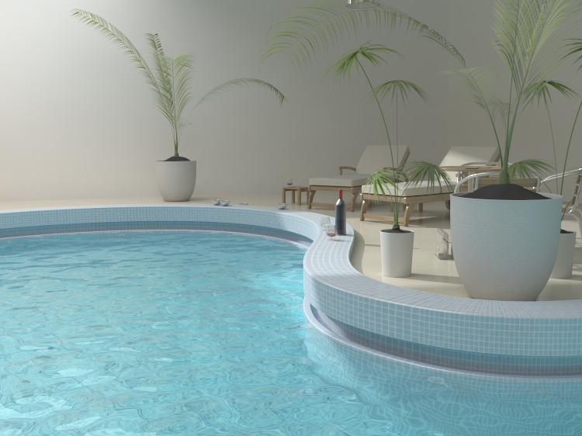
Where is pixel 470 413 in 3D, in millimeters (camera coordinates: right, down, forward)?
(829, 902, 3215)

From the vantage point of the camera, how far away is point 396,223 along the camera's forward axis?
5044mm

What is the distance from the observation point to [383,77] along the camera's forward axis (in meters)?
12.9

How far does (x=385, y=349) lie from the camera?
4127mm

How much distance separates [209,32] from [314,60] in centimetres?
197

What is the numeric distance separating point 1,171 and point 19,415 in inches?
347

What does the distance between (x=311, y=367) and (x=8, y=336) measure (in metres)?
2.05

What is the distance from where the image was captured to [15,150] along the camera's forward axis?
36.5 ft

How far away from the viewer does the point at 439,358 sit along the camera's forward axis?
3.89m

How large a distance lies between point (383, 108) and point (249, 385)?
10.0m

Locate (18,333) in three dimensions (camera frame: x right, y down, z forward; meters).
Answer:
(-1.81, 0.76, 4.50)

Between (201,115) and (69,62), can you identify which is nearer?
(69,62)

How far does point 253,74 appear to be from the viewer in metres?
12.1

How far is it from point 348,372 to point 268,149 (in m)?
8.90

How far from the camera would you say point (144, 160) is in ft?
38.5

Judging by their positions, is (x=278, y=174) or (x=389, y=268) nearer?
(x=389, y=268)

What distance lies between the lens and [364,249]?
623cm

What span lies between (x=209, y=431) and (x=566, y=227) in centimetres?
575

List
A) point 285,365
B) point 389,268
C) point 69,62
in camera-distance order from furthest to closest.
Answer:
point 69,62 > point 389,268 > point 285,365

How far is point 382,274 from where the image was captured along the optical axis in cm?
512

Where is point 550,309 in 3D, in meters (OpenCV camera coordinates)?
(1.39, 0.49, 3.75)

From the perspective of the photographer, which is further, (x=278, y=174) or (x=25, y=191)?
(x=278, y=174)

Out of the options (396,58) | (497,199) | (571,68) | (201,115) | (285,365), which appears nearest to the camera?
(285,365)
